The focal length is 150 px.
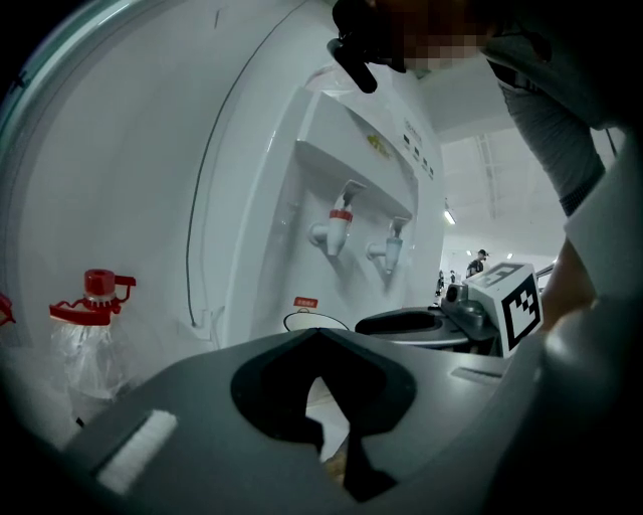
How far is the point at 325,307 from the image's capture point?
214 millimetres

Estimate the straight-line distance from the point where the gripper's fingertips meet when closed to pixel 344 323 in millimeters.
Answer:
146

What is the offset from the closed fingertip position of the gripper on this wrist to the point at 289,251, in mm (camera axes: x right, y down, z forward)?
(-45, -58, 67)

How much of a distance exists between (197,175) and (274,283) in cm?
33.9

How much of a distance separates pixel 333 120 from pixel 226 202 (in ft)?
0.952

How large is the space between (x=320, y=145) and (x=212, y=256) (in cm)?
32.8

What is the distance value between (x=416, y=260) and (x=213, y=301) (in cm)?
101.5

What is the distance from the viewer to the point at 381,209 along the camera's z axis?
0.246 meters

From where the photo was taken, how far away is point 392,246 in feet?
0.695

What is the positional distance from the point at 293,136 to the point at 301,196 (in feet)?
0.223

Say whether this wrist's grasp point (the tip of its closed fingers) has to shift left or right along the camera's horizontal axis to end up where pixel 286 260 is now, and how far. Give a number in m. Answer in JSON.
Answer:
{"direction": "left", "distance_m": 0.048}

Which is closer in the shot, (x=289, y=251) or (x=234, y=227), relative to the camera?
(x=289, y=251)

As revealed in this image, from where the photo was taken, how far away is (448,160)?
7.594 feet

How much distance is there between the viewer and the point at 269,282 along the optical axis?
6.47 inches

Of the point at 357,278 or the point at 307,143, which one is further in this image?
the point at 357,278

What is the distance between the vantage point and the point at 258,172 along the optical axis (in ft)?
0.416

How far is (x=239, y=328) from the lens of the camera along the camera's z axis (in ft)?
0.434

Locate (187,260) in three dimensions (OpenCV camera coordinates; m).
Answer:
(-0.310, 0.009, 0.286)

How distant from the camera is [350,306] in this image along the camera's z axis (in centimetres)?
24.1

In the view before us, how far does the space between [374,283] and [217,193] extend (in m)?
0.392

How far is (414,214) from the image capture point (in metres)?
0.255

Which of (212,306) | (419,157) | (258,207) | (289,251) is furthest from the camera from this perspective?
(419,157)

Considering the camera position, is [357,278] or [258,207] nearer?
[258,207]

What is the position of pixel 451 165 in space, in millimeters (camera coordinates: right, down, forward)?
(2847, -1974, 2399)

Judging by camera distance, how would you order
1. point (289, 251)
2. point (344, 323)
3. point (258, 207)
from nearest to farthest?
point (258, 207)
point (289, 251)
point (344, 323)

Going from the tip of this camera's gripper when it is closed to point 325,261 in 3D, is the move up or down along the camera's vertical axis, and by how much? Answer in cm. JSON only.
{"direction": "up", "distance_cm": 4.7}

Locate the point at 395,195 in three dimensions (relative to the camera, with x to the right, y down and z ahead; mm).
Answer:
(117, -95, 215)
